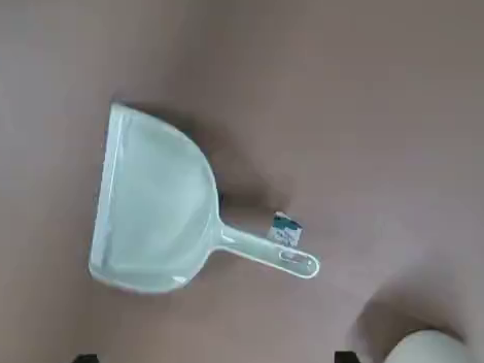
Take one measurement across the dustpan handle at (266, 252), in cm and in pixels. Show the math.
True size ≈ 14.0 cm
Endpoints: (220, 236), (317, 270)
Size in the image = sqrt((317 - 220)^2 + (270 - 236)^2) = 103 px
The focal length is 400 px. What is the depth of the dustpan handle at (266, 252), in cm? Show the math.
Depth = focal length * true size / size in the image = 400 * 14.0 / 103 = 54.4 cm
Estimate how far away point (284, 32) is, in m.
0.465
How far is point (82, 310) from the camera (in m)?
0.578
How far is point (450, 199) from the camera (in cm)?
50.8
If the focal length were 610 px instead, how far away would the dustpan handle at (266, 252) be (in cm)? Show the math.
Depth = focal length * true size / size in the image = 610 * 14.0 / 103 = 82.9 cm
